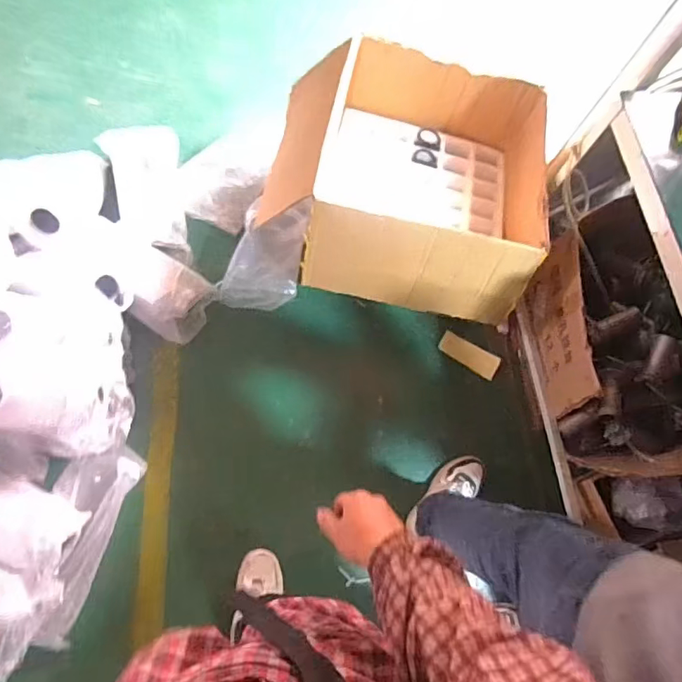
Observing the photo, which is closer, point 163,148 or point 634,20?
point 634,20

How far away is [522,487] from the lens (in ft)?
4.73

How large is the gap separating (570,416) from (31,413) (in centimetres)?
128.2

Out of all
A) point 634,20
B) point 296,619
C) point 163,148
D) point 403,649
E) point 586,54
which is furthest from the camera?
point 163,148

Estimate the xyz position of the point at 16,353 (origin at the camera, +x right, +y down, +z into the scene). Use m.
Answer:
(-0.689, 0.026, 1.068)

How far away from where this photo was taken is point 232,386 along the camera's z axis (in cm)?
139.5

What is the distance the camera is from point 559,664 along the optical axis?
344 millimetres

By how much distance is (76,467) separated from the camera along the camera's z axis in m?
1.24

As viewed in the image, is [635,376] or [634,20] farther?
[635,376]

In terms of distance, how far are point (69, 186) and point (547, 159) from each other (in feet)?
4.20

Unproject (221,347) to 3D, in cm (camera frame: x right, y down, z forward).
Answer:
(-32.7, 1.8, 138.0)

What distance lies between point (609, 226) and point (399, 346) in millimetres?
711

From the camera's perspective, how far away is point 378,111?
1.54m

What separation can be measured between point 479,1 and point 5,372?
1504mm

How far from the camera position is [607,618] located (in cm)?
50.5

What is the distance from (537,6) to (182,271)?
115.7 cm

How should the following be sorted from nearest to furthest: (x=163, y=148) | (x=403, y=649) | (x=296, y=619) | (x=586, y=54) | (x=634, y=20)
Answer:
1. (x=403, y=649)
2. (x=296, y=619)
3. (x=634, y=20)
4. (x=586, y=54)
5. (x=163, y=148)

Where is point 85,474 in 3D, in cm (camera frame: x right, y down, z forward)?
(-62.4, 32.7, 122.8)

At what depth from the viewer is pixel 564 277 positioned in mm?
1307

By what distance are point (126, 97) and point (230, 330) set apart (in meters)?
0.96

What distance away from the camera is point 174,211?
149.9 centimetres

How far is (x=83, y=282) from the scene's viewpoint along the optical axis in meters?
1.26
